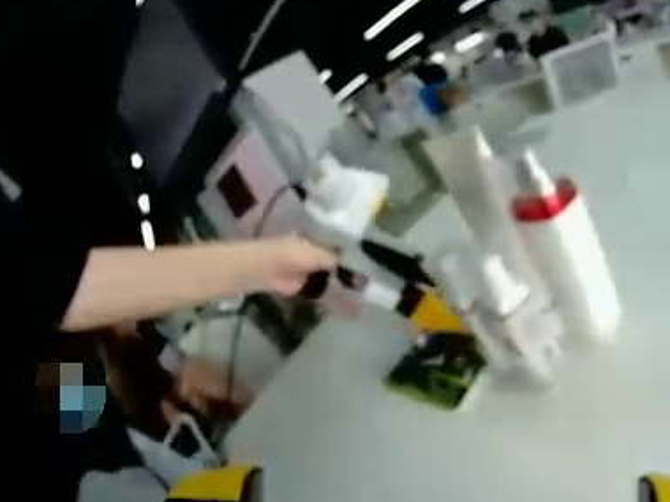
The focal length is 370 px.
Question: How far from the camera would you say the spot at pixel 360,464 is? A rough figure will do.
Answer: About 30 cm

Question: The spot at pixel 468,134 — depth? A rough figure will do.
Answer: About 22 cm

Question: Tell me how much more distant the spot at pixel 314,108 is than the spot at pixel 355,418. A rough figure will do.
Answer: About 417 cm

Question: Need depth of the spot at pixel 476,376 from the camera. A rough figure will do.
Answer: About 28 cm

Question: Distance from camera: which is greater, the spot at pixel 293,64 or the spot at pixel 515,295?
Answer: The spot at pixel 293,64

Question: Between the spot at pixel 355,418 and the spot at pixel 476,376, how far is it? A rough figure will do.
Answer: About 14 cm

